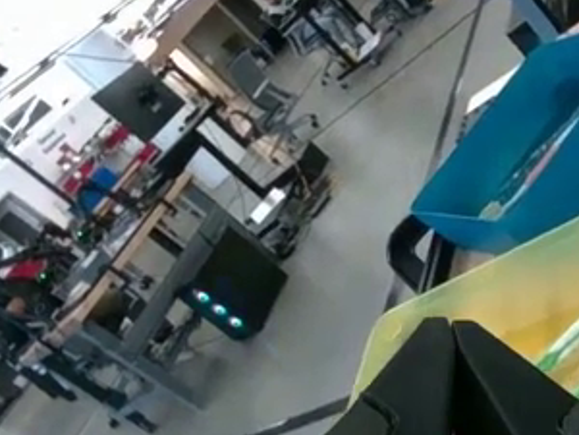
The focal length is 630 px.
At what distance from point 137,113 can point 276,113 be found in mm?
1963

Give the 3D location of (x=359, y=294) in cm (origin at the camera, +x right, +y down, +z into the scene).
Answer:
(33.8, 36.3, 292.1)

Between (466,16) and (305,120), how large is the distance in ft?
5.641

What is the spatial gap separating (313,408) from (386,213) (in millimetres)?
1226

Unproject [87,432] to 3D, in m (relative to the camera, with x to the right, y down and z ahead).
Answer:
(-1.415, 1.541, 4.728)

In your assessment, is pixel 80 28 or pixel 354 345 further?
pixel 80 28

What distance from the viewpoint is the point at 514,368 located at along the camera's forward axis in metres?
0.078

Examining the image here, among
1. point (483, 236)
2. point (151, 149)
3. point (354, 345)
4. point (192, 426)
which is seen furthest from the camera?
point (151, 149)

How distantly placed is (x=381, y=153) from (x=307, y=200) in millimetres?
636

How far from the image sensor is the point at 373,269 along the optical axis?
2.994m

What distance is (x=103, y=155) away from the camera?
465.5 centimetres

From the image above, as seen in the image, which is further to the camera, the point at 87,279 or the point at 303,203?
the point at 303,203

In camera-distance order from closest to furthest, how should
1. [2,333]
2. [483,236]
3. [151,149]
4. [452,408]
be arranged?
[452,408], [483,236], [2,333], [151,149]

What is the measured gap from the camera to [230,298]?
3.539 m

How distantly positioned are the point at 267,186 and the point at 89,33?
1861mm

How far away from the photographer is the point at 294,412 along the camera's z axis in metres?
2.609

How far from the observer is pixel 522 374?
75 millimetres

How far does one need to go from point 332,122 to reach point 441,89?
1.757 metres

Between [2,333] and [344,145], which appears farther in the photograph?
[344,145]

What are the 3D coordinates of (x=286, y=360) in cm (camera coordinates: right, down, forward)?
(-0.4, 68.8, 303.4)

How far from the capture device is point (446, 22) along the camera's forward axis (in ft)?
16.799

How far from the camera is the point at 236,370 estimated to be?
11.427 ft

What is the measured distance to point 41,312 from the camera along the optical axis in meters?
3.664
